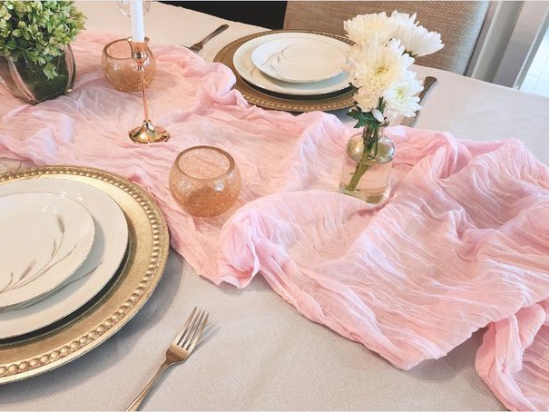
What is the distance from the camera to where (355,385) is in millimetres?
502

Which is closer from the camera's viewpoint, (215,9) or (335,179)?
(335,179)

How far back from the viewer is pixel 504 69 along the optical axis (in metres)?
1.84

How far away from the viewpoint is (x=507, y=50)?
5.90ft

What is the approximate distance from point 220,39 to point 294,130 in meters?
0.44

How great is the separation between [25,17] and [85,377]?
0.61 m

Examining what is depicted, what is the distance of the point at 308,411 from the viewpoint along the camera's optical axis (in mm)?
478

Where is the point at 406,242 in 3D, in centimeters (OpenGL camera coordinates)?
(18, -5, -64)

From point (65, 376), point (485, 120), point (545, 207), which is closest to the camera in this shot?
point (65, 376)

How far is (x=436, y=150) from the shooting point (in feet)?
2.47

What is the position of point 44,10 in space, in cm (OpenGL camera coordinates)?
(-39, 33, -78)

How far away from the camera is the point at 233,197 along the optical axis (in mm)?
664

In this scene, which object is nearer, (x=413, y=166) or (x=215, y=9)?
(x=413, y=166)

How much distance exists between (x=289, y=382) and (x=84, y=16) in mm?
764

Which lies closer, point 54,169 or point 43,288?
point 43,288

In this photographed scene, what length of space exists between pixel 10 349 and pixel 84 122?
476mm

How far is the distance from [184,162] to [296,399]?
35 cm

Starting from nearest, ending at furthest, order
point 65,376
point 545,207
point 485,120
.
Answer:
point 65,376
point 545,207
point 485,120

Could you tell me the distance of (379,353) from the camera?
522 millimetres

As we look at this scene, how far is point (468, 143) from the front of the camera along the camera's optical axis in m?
0.76

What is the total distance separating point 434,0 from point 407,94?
79 cm

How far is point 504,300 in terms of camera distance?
1.74ft

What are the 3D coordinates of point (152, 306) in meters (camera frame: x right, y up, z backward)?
(-0.15, -0.12, -0.57)
